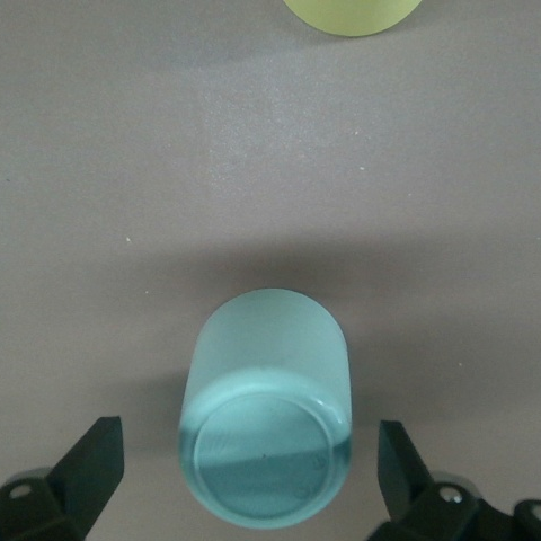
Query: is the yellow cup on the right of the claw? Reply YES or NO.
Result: YES.
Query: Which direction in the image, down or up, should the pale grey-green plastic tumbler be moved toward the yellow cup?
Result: Up.
